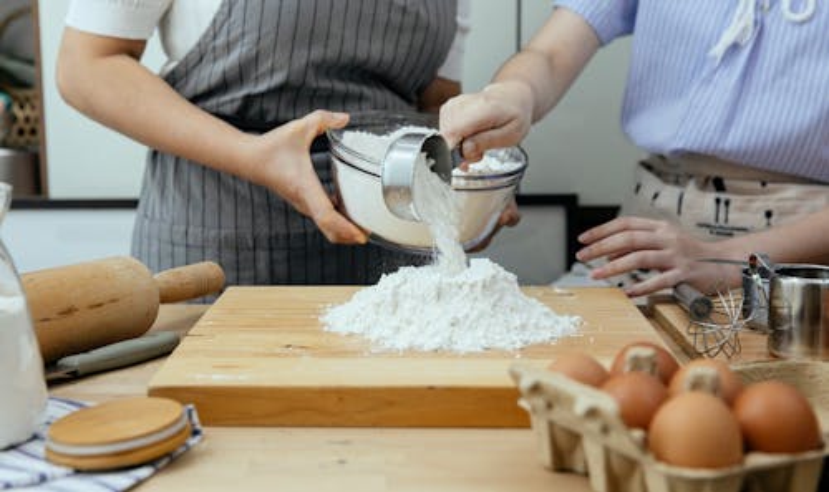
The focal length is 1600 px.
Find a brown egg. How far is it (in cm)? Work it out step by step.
Pixel: (695, 433)
Endpoints: (650, 423), (741, 441)
Size in pixels = √((741 - 650)² + (441 - 423)²) = 93 px
Real size ≈ 5.3 cm
Distance from the camera = focal length · real size / size in pixels = 1600 · 5.3 / 93 = 91.2 cm
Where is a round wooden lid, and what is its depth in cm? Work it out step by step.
Pixel: (116, 421)
Endpoints: (48, 434), (183, 410)
Size in pixels = √((183 - 48)² + (434 - 410)²) = 137 px
Real size ≈ 8.9 cm
Distance from the camera = focal length · real size / size in pixels = 1600 · 8.9 / 137 = 103.9 cm
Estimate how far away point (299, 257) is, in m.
1.565
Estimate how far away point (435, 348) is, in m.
1.214
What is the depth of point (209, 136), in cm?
142.7
